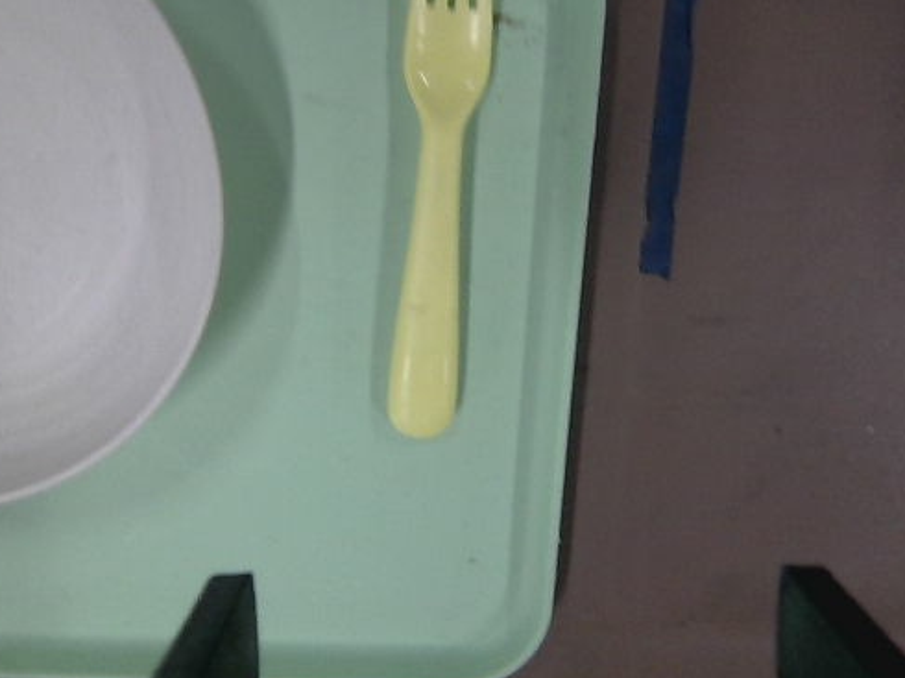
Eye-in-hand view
Query: What is the Euclidean distance from the gripper fingertips to the fork @ x=451, y=12? (in inches)
Result: 6.4 in.
Query: For the hand to aim right at the plate @ x=45, y=109, up or down according to its camera?
Result: Up.
Query: By how much, and which way, is the plate @ x=45, y=109 off to the side of the gripper? (in inches)
Result: 5.2 in to the left.
Query: If the end effector travels 9 in straight along where it's pointed, does it stop short of the plate @ x=45, y=109? (Y/N)
Result: N.
